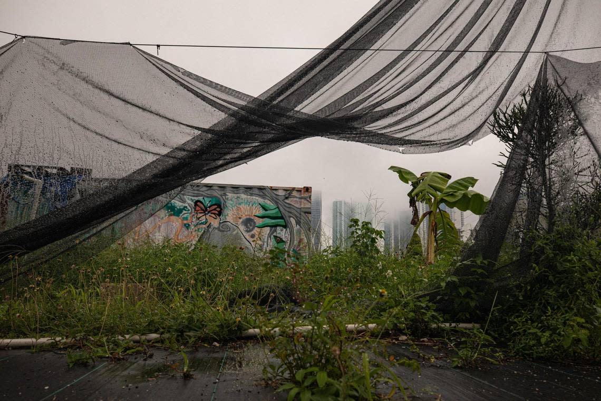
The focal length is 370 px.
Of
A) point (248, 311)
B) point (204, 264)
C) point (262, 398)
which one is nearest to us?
point (262, 398)

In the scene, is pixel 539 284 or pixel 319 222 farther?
pixel 319 222

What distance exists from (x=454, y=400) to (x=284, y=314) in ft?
2.62

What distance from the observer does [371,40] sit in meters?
2.29

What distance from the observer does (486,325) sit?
2283 mm

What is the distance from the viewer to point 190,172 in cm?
238

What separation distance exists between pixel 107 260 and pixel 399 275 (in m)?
3.45

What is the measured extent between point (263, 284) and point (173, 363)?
1592 mm

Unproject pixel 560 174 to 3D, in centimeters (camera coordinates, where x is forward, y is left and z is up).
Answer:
(239, -166, 16)

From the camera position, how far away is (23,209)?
2.25m

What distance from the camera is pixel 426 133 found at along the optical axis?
8.61 feet

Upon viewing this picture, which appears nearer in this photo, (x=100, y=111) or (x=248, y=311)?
(x=100, y=111)

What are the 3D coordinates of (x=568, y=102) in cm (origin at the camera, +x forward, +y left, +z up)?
(243, -174, 63)

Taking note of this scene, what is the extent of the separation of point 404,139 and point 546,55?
105cm

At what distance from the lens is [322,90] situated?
2.33 m

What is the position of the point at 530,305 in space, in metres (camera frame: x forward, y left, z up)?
(2.40, -1.47, -0.67)

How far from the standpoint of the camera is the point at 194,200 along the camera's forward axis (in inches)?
421

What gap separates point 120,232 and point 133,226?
0.12 meters

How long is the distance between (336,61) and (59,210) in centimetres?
189

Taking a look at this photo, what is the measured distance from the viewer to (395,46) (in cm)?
235

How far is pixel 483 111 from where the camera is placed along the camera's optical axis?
2645 mm

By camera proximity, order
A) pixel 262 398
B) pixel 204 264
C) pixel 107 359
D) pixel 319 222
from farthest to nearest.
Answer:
pixel 319 222 → pixel 204 264 → pixel 107 359 → pixel 262 398

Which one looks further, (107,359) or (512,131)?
(512,131)
